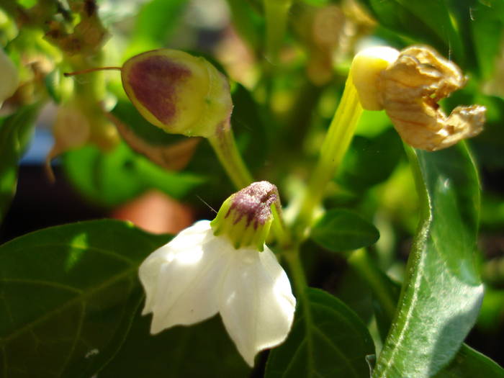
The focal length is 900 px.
Q: Whats the length of the wilted dried flower at column 417, row 95
[a] 0.026 m
[b] 0.012 m
A: b
Q: Teleop here, how wide is the plant stem at column 330, row 153 so I can set the jaws?
A: 0.002 m.
Q: What distance separates the plant stem at column 330, row 153 from the camera?
[a] 0.090 m
[b] 0.154 m
A: a
Q: I'd like the distance from the camera to the white pepper flower at column 224, row 275.
[a] 0.135 m
[b] 0.075 m
A: b
Q: Find the true width of the white pepper flower at column 224, row 275.
A: 0.013 m.
Q: Say the depth of the green leaf at column 438, row 268.
[a] 0.036 m
[b] 0.016 m
[c] 0.079 m
[d] 0.174 m
A: c
Q: How far should the jaws open to grab the wilted dried flower at column 417, row 95?
A: 0.007 m.
